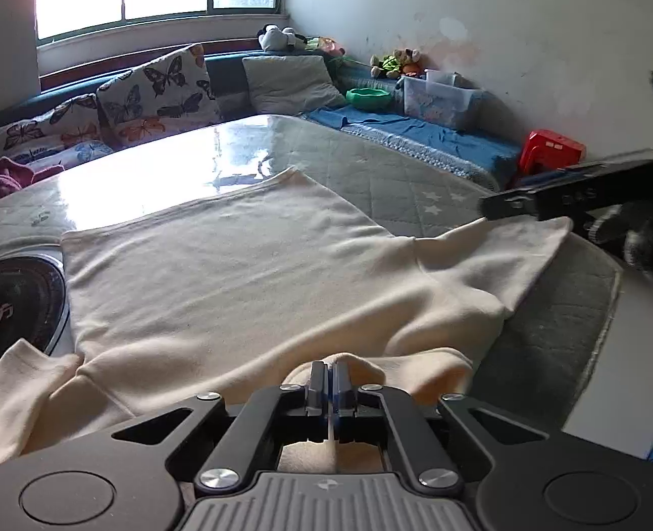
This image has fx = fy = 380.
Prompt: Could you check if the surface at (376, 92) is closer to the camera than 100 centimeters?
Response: No

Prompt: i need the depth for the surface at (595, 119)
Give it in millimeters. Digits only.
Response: 1485

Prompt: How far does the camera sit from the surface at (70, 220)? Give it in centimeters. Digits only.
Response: 37.3

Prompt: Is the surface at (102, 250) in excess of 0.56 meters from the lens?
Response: No

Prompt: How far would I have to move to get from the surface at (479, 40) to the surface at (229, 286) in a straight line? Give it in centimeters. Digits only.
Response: 221.5

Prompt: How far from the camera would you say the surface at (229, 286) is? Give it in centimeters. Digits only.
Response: 28.0

